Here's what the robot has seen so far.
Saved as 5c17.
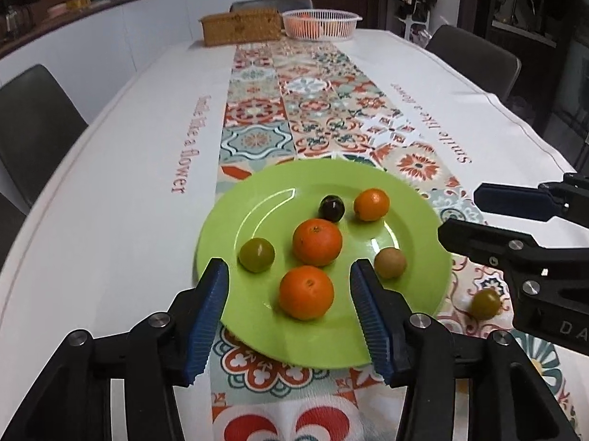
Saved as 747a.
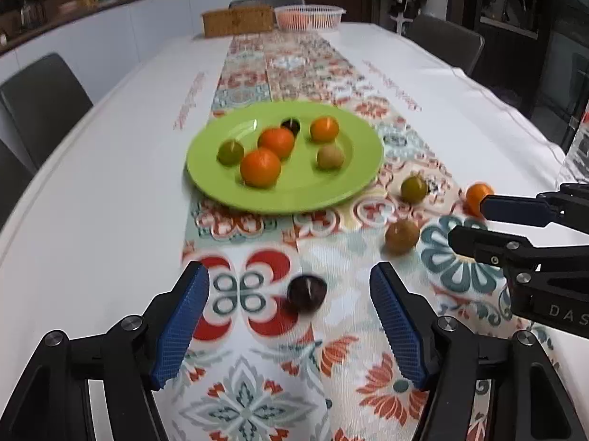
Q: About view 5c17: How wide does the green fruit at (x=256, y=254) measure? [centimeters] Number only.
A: 3
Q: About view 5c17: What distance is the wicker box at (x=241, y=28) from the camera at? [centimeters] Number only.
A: 81
